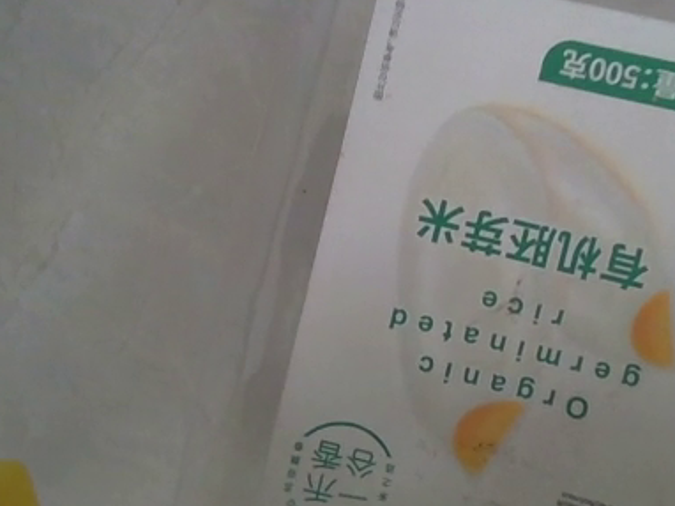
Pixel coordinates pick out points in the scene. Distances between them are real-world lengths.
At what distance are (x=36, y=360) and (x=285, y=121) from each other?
8.1 cm

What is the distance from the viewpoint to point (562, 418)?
9.6 centimetres

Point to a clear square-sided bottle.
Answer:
(564,303)

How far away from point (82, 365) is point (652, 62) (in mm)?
135

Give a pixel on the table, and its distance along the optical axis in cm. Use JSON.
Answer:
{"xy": [52, 197], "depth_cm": 16.5}

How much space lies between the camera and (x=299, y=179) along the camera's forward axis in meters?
0.155

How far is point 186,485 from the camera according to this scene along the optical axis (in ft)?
0.526

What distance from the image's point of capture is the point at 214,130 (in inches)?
6.23

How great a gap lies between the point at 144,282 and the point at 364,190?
0.260 ft

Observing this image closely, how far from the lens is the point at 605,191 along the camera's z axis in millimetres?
94

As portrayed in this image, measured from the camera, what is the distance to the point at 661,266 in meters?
0.093

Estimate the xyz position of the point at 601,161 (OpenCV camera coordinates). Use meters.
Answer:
(0.037, -0.013, 0.094)

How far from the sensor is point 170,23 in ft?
0.524

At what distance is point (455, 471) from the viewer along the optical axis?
99 mm

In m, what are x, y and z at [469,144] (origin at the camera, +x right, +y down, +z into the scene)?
(0.019, -0.016, 0.098)

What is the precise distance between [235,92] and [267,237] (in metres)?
0.034

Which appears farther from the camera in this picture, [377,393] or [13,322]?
[13,322]

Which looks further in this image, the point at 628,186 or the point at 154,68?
the point at 154,68
